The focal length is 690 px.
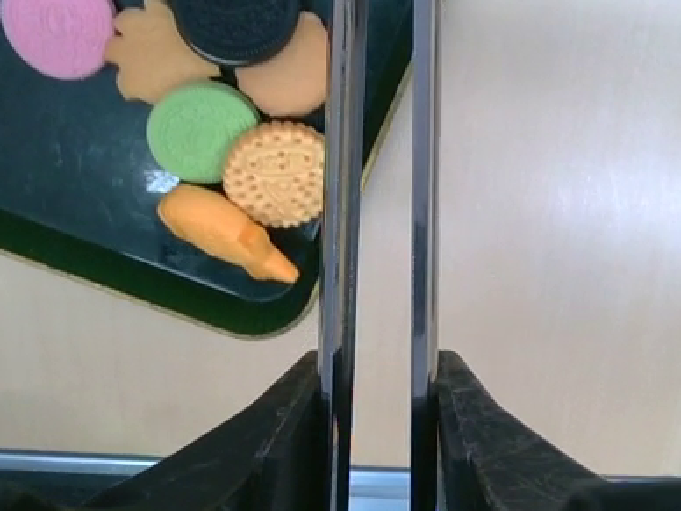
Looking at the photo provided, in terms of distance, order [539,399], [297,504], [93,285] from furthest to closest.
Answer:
[539,399]
[93,285]
[297,504]

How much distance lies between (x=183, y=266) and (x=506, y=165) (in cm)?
15.5

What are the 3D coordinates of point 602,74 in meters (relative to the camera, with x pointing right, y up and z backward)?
(0.112, 0.077, -0.286)

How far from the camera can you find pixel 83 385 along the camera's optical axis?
0.358 metres

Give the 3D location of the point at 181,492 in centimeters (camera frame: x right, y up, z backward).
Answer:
(-1.7, -2.6, -7.5)

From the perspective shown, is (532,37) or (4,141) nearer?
(532,37)

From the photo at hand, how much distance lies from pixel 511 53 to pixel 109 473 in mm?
296

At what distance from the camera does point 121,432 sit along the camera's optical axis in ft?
1.204

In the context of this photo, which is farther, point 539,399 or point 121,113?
point 539,399

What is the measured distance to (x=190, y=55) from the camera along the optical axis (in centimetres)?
27.5

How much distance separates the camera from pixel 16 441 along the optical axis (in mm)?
373

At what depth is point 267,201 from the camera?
294mm

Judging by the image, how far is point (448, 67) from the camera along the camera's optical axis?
0.953ft

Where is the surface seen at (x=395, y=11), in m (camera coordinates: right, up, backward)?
(0.023, 0.098, -0.279)

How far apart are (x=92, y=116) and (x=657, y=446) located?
32.3 centimetres

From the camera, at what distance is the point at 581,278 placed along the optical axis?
0.319m

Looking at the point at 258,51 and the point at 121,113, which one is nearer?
the point at 258,51

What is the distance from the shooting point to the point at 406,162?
305mm

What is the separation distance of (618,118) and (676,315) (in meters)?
0.104

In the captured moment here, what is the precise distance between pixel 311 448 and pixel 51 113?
243 mm

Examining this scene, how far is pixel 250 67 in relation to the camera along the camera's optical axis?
0.272m

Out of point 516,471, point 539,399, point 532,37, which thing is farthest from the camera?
point 539,399

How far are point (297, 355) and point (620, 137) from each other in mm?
183
